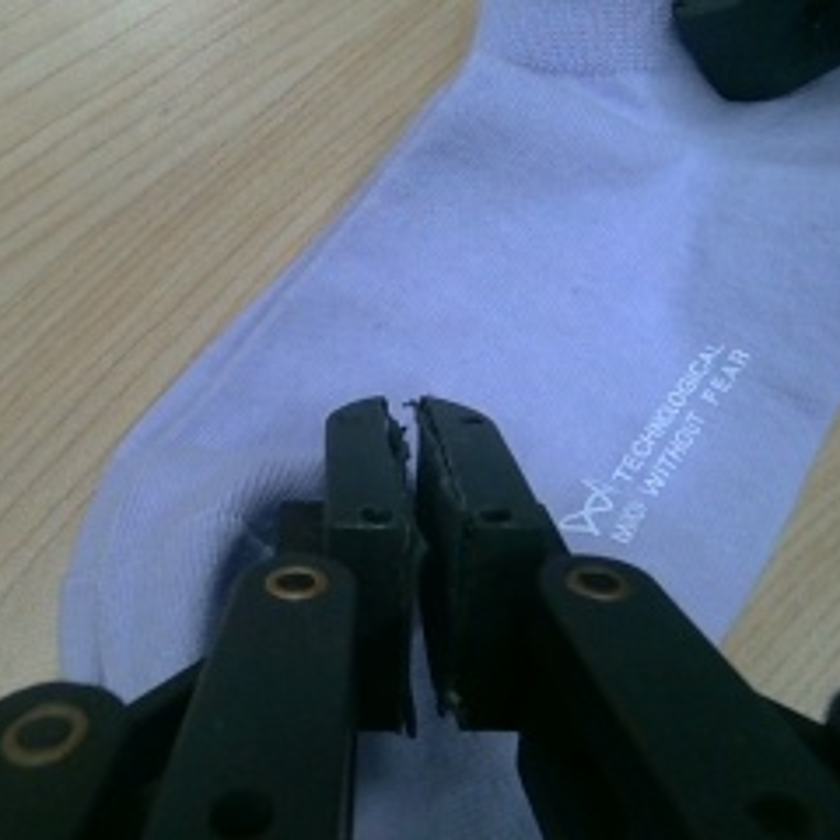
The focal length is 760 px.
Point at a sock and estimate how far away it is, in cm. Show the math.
Position in the image: (628, 253)
Edges: (342, 218), (782, 523)
Size in pixels = sqrt((782 - 342)**2 + (523 - 218)**2) = 535 px
Actual size ~ 8.3 cm
Depth = focal length * actual size / size in pixels = 760 * 8.3 / 535 = 11.8 cm
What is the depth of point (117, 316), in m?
0.131
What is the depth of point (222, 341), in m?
0.130
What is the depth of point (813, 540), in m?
0.118
